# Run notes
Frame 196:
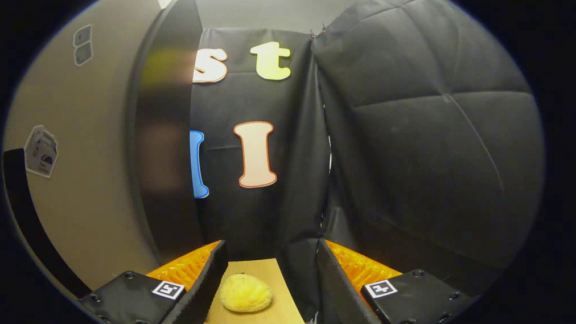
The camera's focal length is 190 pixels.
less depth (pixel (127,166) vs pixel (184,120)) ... pixel (127,166)
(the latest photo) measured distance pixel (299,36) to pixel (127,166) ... 0.986 m
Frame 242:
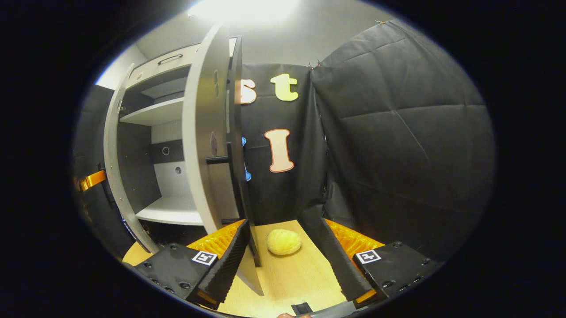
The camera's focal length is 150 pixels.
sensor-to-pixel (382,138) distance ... 0.476 m
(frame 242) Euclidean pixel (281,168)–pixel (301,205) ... 0.354 m
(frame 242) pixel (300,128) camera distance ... 0.922 m
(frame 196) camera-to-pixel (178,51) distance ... 0.291 m
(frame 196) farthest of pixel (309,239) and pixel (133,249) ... pixel (309,239)
